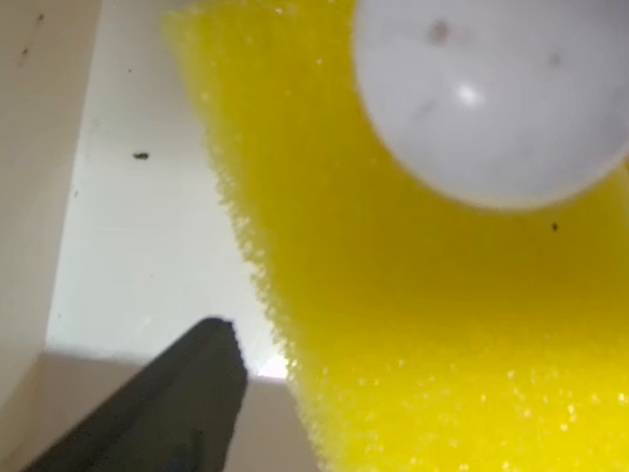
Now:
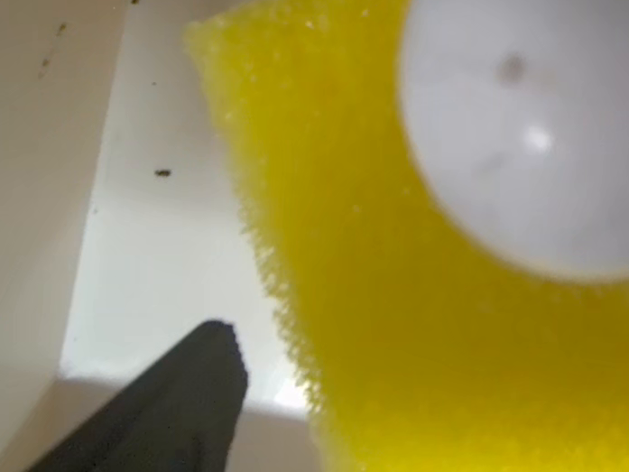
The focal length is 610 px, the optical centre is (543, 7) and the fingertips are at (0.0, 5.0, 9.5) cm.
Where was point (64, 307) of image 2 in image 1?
[48, 285]
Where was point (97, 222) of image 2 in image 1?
[77, 203]
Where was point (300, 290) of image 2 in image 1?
[276, 256]
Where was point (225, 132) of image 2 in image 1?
[202, 111]
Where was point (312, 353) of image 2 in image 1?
[288, 313]
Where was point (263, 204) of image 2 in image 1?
[240, 177]
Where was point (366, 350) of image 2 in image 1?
[339, 307]
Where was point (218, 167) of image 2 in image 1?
[196, 144]
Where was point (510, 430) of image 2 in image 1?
[467, 360]
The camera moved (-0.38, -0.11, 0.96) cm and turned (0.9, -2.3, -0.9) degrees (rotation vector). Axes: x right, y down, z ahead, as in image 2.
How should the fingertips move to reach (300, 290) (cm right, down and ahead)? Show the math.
Same point in image 1: (276, 256)
Lens distortion: small
Corrected for the turn = (276, 256) rotated by (-0.9, 2.3, 0.9) degrees = (299, 259)
Disparity in y = 259 − 290 = -31 px
Pixels from centre = 259 − 7 = 252 px
Depth = (focal length × move down − pixels from centre × move ahead) / disparity = (610 × (-0.11) − 252 × 0.96) / (-31) = (-67.1 − 241.92) / (-31) = -309.02 / (-31) = 10.0 cm
Right of the camera ≈ -4.0 cm
Down from the camera ≈ 4.3 cm
Offset = (right, down, depth) − fingertips = (-4.0, 4.3, 10.0) − (0.0, 5.0, 9.5) = (-4.0, -0.7, 0.5) cm
Would the fingertips close on that exact spot? maybe
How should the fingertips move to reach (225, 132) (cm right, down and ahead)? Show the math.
Same point in image 1: (202, 111)
Lens distortion: small, but non-square pixels can throw off triangulation
Estimated depth ≈ 9.8 cm
Right of the camera = (x − centre x) × depth / focal length = (225 − 543) × 9.8 / 610 = -5.1 cm
Down from the camera = (y − centre y) × depth / focal length = (132 − 7) × 9.8 / 610 = 2.0 cm
Offset = (right, down, depth) − fingertips = (-5.1, 2.0, 9.8) − (0.0, 5.0, 9.5) = (-5.1, -3.0, 0.3) cm
Would the fingertips close on that exact spot? no
